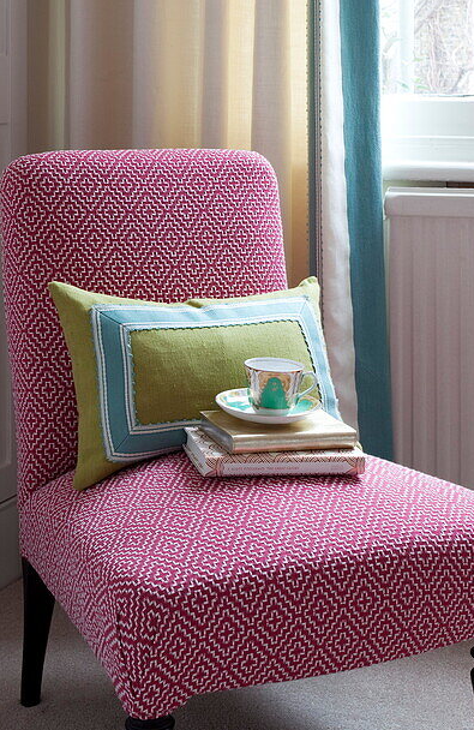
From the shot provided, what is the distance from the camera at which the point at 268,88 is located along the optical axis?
7.57ft

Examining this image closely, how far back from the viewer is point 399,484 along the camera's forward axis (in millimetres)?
1735

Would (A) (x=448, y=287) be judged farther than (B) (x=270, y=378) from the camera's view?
Yes

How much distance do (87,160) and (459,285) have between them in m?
0.75

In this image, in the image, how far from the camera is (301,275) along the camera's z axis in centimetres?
239

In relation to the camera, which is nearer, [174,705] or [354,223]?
[174,705]

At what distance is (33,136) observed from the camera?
2485 mm

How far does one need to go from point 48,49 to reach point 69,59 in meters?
0.07

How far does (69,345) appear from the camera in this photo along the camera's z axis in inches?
71.5

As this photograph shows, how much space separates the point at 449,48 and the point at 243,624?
4.54 ft

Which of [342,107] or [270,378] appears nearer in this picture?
[270,378]

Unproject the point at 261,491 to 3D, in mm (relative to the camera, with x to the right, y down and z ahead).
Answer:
(32, 170, 1668)

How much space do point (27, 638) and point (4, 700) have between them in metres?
0.12

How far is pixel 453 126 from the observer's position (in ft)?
7.92

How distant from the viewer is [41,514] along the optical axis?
182 centimetres

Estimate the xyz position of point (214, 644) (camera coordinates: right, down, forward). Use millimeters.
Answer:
(-27, 327, 1462)

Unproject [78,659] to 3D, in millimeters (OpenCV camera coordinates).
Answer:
(-276, 512, 2157)

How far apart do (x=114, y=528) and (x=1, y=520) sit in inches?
36.4

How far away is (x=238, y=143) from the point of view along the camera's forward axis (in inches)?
93.9

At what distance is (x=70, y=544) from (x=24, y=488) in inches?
11.7

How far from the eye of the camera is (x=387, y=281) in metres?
2.35
